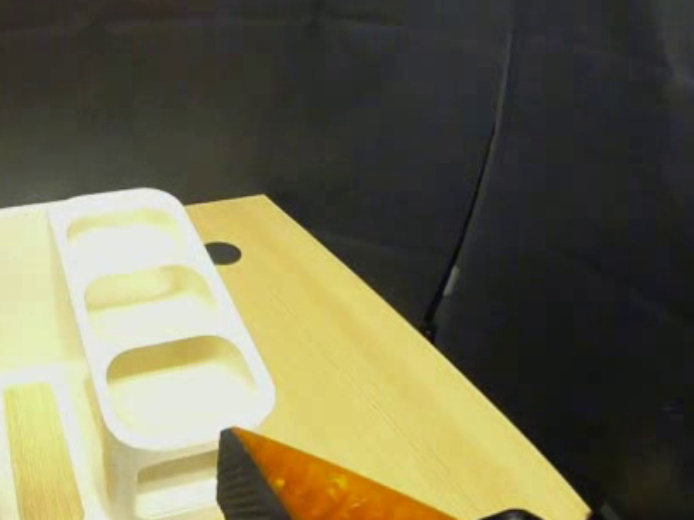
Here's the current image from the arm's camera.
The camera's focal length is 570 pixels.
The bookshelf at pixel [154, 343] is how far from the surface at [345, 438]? About 0.229 m.
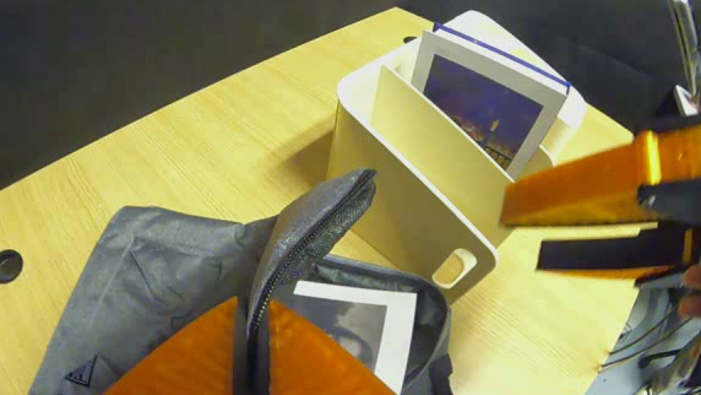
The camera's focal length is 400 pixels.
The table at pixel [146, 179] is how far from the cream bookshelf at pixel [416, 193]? About 0.362 m.
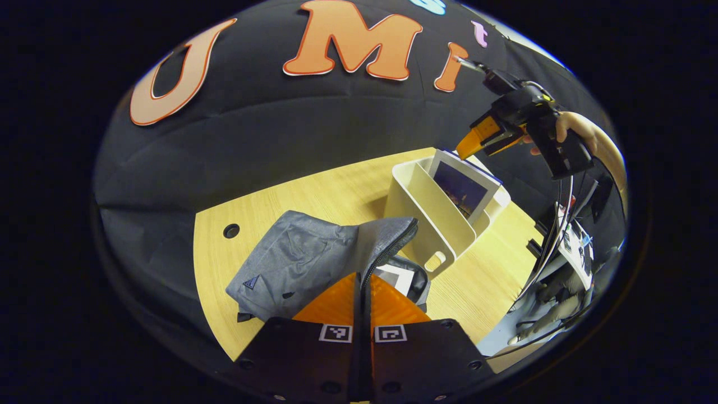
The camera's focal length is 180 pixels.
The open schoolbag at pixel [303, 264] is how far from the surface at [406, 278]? About 0.227 m.
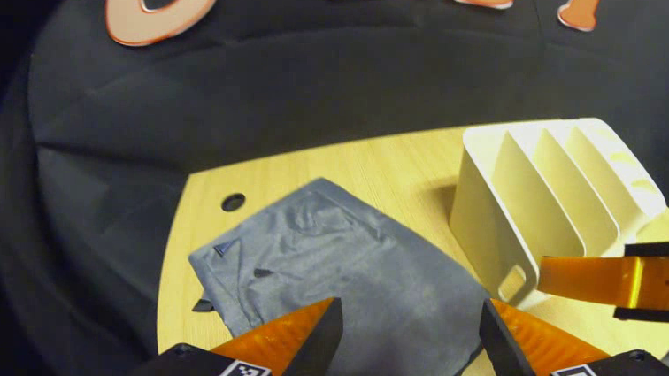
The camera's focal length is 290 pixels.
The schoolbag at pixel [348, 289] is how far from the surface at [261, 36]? About 0.487 m.
